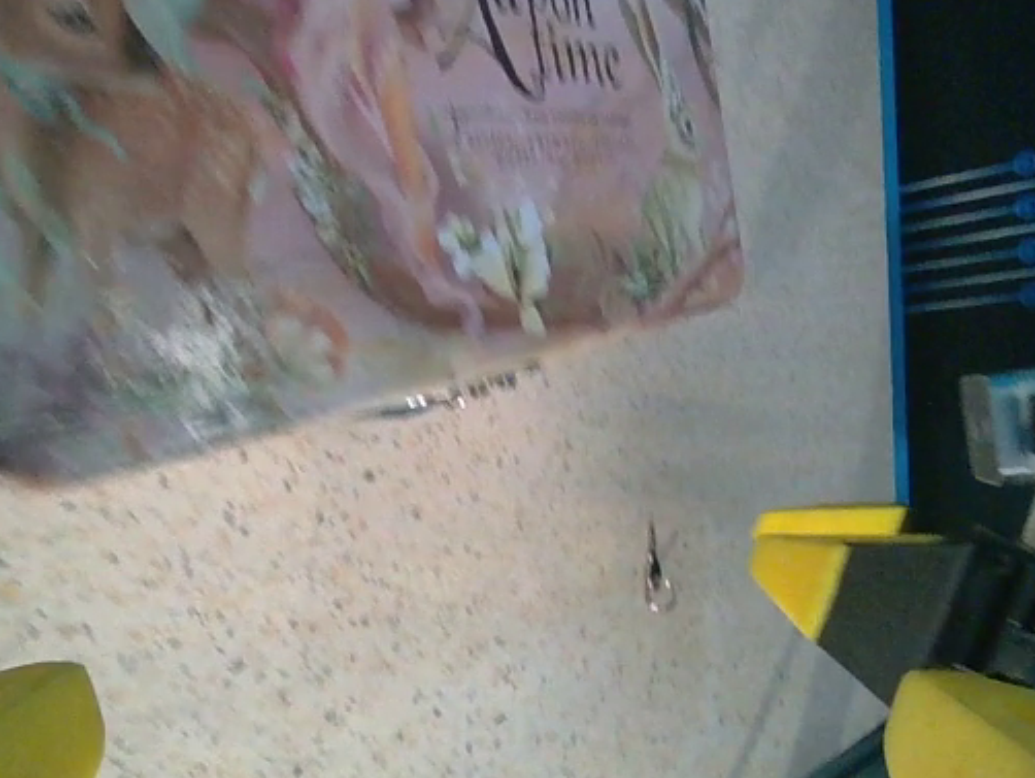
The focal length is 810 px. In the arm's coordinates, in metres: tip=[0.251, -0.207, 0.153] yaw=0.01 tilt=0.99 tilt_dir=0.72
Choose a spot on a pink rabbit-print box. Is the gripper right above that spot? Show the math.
Pink rabbit-print box: pixel (225, 178)
Spot straight below the gripper: (38, 598)
Error right in the picture ≈ -0.005 m, ignoring height (the point only appears right of the landing spot because of the viewpoint)
Error up in the picture ≈ 0.078 m
Picture right, in the arm's axes = (cos(yaw), sin(yaw)) = (cos(0.01), sin(0.01)) = (1.000, 0.010)
Picture up, in the arm's axes = (-sin(yaw), cos(yaw)) = (-0.010, 1.000)
Move = error right · picture right + error up · picture up = -0.005 · (1.000, 0.010) + 0.078 · (-0.010, 1.000) = (-0.006, 0.078) m
Target = tip + move = (0.251, -0.207) + (-0.006, 0.078) = (0.245, -0.129) m
Length of the move = √((-0.006)² + 0.078²) = 0.078 m
Lined up (within 0.02 m)? 0.078 ≥ 0.02, so no
